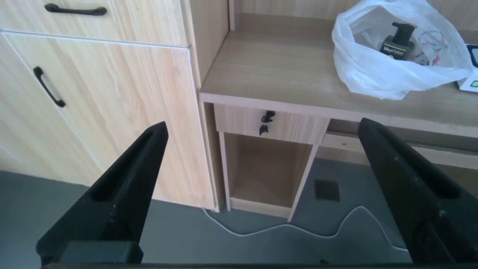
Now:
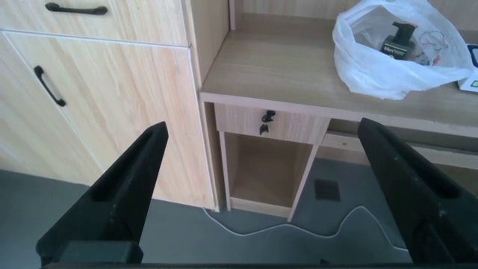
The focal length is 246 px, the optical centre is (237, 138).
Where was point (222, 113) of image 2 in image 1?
[221, 113]
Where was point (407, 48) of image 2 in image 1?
[406, 49]
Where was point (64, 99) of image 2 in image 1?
[64, 100]
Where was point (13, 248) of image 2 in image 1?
[12, 249]
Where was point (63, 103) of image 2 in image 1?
[63, 104]
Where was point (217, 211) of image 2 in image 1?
[217, 211]
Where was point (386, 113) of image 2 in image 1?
[386, 113]
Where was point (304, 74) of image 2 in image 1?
[303, 74]
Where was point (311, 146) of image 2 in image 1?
[310, 146]
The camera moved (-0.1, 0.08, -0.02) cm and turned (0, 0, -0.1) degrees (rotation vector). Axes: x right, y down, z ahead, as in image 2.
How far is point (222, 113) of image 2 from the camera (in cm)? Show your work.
In image 1: (221, 113)
Lens distortion: small
Without the rotation = (221, 113) rotated by (0, 0, 0.1) degrees = (221, 113)
Shift in x = 221 − 222 = -1 px, too small to triangulate
Estimated depth ≈ 58.8 cm
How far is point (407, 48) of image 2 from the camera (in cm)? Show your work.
In image 1: (406, 49)
Lens distortion: small
Without the rotation = (406, 49) rotated by (0, 0, 0.1) degrees = (406, 49)
Shift in x = 406 − 407 = -1 px, too small to triangulate
Estimated depth ≈ 50.6 cm
